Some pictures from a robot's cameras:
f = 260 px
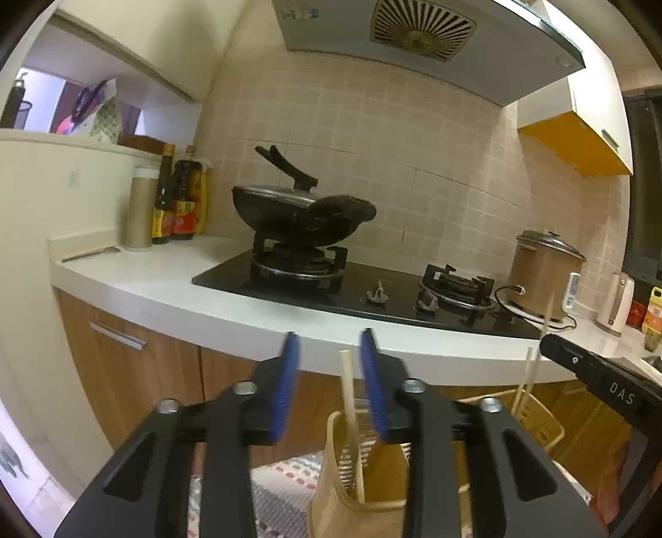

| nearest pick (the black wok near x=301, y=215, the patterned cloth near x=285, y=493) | The patterned cloth |
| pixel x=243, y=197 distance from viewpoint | 48.4 cm |
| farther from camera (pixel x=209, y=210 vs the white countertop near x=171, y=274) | Pixel x=209, y=210 |
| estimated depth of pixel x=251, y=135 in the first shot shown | 79.4 cm |
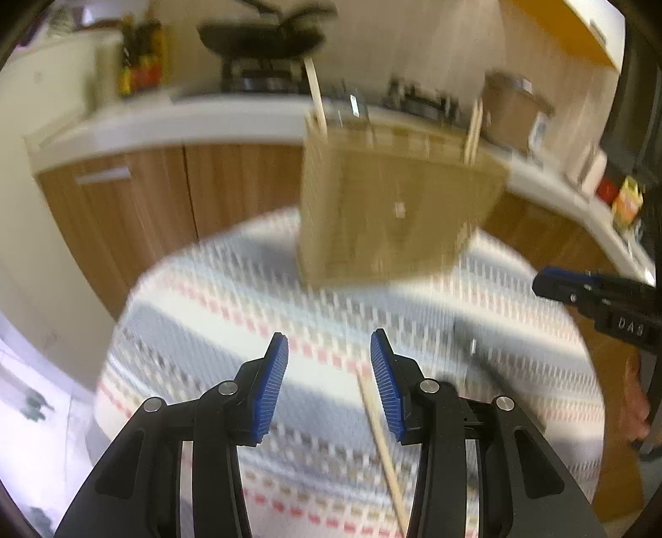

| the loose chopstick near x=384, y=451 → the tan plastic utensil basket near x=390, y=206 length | 18.3 cm |
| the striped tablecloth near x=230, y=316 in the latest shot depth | 21.2 cm |
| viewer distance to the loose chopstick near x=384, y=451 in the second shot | 15.3 cm |
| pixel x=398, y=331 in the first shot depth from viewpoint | 36.1 cm |
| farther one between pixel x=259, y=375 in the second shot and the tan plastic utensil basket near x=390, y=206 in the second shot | The tan plastic utensil basket near x=390, y=206 in the second shot |
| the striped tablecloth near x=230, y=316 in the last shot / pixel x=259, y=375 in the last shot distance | 14.3 cm |
